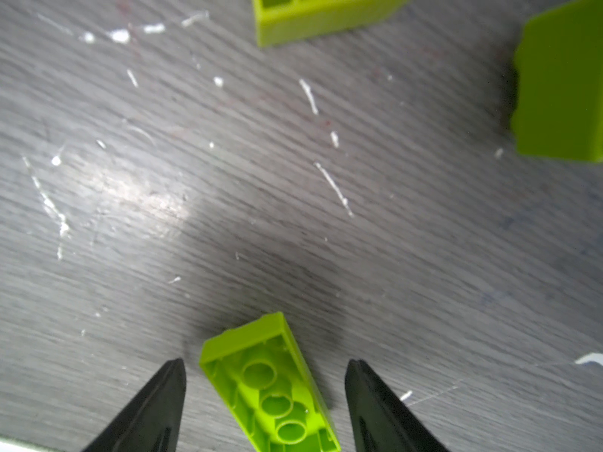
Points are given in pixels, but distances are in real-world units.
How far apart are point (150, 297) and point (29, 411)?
0.083 m

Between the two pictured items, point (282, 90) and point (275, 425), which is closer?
point (282, 90)

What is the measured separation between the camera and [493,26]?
0.241 feet

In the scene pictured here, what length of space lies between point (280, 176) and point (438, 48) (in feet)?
0.173

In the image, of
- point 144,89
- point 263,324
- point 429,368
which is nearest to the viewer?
point 144,89

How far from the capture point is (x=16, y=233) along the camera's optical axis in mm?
71

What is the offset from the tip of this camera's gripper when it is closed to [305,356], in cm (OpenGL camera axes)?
(1.2, 0.2, -1.0)

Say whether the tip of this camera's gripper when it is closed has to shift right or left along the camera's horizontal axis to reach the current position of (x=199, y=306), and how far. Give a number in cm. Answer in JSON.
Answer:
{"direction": "left", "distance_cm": 2.6}

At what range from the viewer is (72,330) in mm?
86

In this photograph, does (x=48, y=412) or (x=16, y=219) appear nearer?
(x=16, y=219)

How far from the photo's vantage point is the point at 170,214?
7.7cm

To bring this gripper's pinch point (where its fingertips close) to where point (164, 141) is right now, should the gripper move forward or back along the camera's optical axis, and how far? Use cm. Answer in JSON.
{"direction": "back", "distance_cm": 2.5}

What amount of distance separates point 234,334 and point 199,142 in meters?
0.061

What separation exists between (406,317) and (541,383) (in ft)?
0.249

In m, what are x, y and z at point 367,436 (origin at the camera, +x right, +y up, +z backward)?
(0.021, -0.064, -0.086)

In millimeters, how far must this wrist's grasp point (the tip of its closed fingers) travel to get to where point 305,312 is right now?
24

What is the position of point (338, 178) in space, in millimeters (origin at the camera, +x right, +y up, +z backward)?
(11, 14, -81)

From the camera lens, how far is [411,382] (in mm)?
116

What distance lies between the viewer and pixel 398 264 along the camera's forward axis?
95 millimetres

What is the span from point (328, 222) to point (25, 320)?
116 millimetres

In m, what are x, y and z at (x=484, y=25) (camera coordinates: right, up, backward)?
(0.047, 0.049, -0.073)

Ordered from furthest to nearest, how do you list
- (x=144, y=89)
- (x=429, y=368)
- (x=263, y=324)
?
1. (x=429, y=368)
2. (x=263, y=324)
3. (x=144, y=89)

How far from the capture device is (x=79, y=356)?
0.295 feet

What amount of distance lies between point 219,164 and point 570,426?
0.198m

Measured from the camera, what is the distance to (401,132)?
0.079m

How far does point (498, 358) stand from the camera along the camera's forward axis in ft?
0.384
